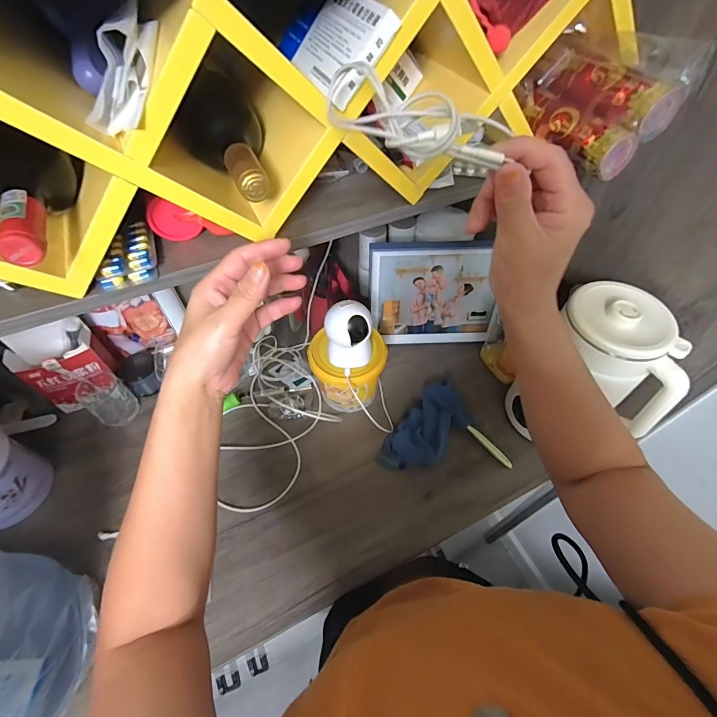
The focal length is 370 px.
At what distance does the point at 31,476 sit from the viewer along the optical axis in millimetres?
603

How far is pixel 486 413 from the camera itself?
717 millimetres

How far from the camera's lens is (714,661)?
0.19 meters

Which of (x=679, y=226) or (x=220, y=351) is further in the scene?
(x=679, y=226)

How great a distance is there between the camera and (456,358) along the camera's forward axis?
2.585ft

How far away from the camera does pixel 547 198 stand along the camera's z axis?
0.25 m

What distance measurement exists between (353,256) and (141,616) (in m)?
0.71

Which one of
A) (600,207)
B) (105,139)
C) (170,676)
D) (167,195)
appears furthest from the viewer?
(600,207)

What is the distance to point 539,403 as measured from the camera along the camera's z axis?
33.9 cm

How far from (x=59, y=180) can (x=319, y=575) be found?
0.57 meters

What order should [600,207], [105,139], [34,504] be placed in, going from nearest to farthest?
[105,139]
[600,207]
[34,504]

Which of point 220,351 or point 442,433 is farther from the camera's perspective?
point 442,433

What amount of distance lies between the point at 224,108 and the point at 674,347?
58.7 cm

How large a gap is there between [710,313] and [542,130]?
12.40 inches

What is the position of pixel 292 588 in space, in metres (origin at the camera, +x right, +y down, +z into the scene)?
(-0.095, 0.335, 0.545)

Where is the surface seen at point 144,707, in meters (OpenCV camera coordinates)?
(-0.125, 0.205, 0.220)

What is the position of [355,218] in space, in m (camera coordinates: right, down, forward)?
(-0.004, -0.166, 0.444)

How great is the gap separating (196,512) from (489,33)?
50.3 centimetres

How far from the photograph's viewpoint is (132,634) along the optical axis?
278mm

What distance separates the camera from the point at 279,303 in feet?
1.15

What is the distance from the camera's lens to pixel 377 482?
62.6 cm

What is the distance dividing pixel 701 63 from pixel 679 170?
4.61 inches

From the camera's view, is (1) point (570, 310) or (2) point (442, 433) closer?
(1) point (570, 310)
